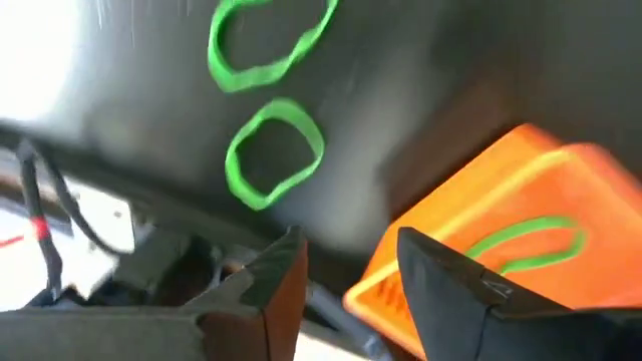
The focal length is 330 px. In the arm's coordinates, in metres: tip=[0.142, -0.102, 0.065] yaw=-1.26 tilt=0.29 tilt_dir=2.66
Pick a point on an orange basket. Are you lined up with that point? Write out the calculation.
Orange basket: pixel (552, 191)
Going straight down, the gripper lands at: (372, 143)
Offset right in the image ~ 0.094 m
Offset up in the image ~ -0.018 m
Image right, in the arm's axes = (cos(yaw), sin(yaw)) = (cos(-1.26), sin(-1.26)) = (0.306, -0.952)
Image up, in the arm's axes = (-sin(yaw), cos(yaw)) = (0.952, 0.306)
Move = offset right * image right + offset up * image up = 0.094 * (0.306, -0.952) + (-0.018) * (0.952, 0.306) = (0.012, -0.095) m
Target = tip + move = (0.142, -0.102) + (0.012, -0.095) = (0.154, -0.197) m
Length of the move = sqrt(0.012**2 + (-0.095)**2) = 0.096 m
Lined up (within 0.02 m)? 0.096 >= 0.02, so no
